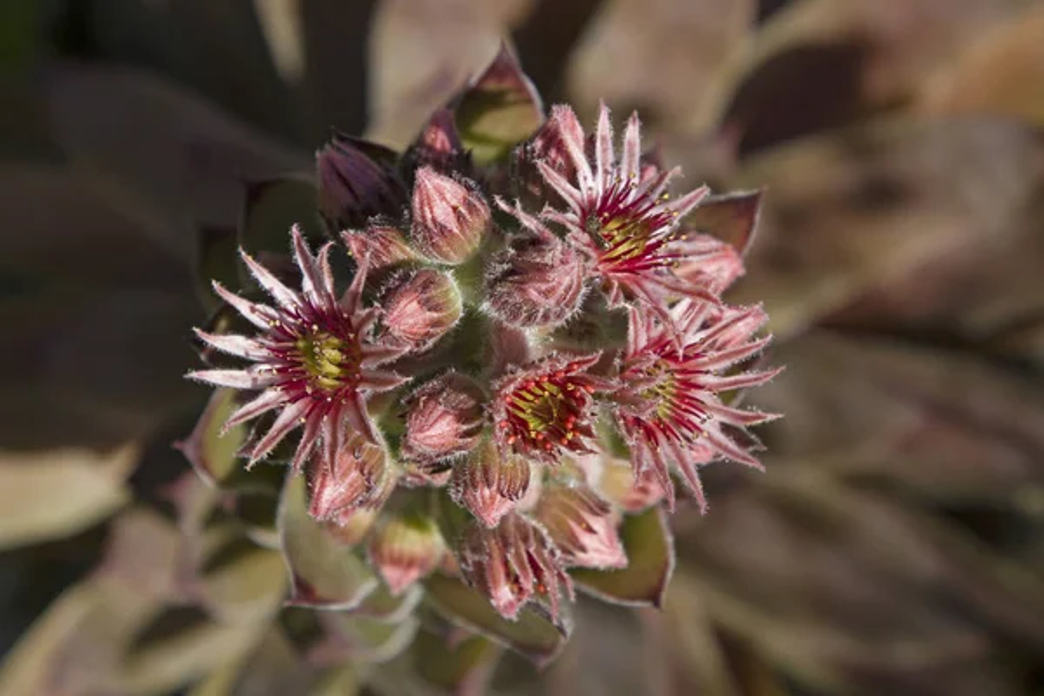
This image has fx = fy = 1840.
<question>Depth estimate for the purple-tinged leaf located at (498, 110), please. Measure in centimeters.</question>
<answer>Roughly 21 cm</answer>
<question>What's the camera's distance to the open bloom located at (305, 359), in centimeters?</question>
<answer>Roughly 19 cm</answer>
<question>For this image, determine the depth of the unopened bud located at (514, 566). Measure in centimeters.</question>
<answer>Roughly 20 cm</answer>
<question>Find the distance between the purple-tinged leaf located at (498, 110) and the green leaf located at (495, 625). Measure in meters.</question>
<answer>Roughly 0.06 m</answer>
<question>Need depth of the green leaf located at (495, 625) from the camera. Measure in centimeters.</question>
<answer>Roughly 21 cm</answer>
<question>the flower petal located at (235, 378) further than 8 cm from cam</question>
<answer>Yep</answer>
